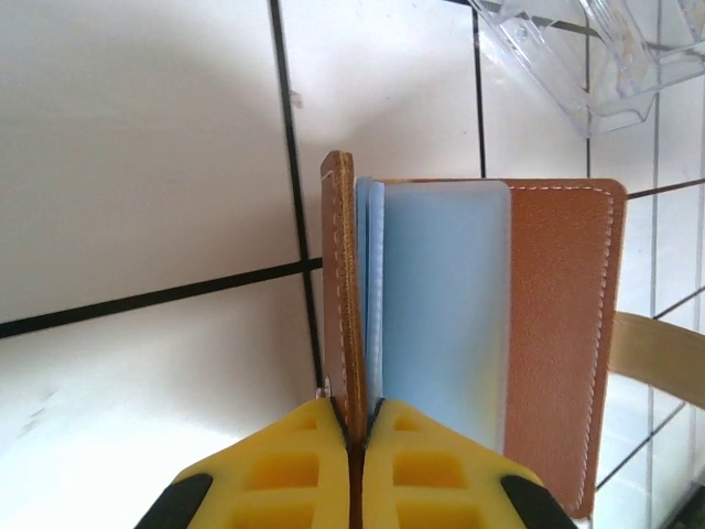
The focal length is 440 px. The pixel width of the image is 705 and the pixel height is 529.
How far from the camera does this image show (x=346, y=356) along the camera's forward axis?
0.08m

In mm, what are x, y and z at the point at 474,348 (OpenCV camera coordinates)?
(32, 21, 111)

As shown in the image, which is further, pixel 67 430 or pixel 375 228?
pixel 67 430

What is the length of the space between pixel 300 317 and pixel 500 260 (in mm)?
72

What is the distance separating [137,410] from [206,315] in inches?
1.29

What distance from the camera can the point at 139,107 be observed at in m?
0.12

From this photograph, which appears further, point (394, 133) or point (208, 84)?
point (394, 133)

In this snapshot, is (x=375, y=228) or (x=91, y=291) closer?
(x=375, y=228)

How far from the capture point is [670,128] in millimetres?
327

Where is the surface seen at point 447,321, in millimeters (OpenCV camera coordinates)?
(24, 13, 108)

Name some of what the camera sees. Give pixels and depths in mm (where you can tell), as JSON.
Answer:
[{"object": "tan strip", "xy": [661, 353]}, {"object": "pockets", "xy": [441, 309], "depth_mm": 107}]

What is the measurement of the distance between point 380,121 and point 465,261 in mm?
82

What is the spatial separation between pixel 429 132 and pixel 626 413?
280mm

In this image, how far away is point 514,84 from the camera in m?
0.21

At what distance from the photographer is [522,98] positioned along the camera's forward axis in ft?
0.71

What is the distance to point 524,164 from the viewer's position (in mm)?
223

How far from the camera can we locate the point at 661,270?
1.111 feet

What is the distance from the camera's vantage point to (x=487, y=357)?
11.4cm
